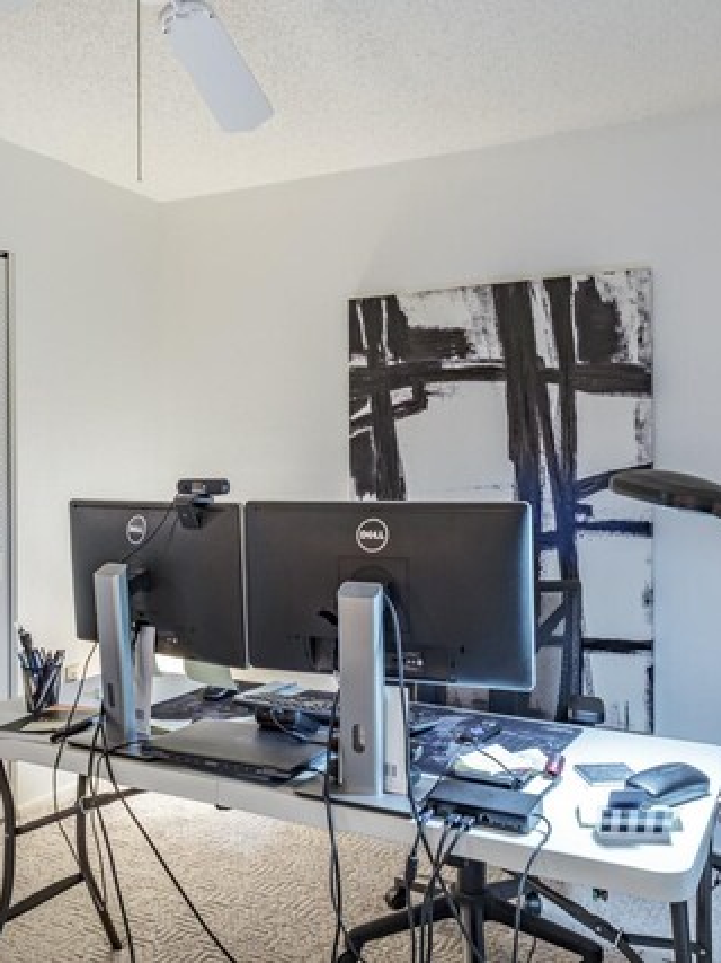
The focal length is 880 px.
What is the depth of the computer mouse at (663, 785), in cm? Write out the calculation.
Edges: (626, 783), (709, 783)
Real size ≈ 14.8 cm
Size in pixels = 709 − 626 = 83 px
Distance from the camera = focal length × real size ÷ size in pixels = 880 × 14.8 ÷ 83 = 156.9 cm
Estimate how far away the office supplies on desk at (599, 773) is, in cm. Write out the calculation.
Edges: (575, 772), (633, 771)
Real size ≈ 11.1 cm
Size in pixels = √((633 − 575)² + (772 − 771)²) = 58 px
Distance from the camera = focal length × real size ÷ size in pixels = 880 × 11.1 ÷ 58 = 168.4 cm
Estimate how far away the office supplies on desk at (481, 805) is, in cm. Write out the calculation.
Edges: (427, 793), (539, 816)
Real size ≈ 19.5 cm
Size in pixels = √((539 − 427)² + (816 − 793)²) = 114 px
Distance from the camera = focal length × real size ÷ size in pixels = 880 × 19.5 ÷ 114 = 150.5 cm
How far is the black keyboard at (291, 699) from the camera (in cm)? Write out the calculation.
Edges: (233, 697), (334, 711)
Real size ≈ 25.5 cm
Size in pixels = √((334 − 233)² + (711 − 697)²) = 102 px
Distance from the camera = focal length × real size ÷ size in pixels = 880 × 25.5 ÷ 102 = 220.0 cm
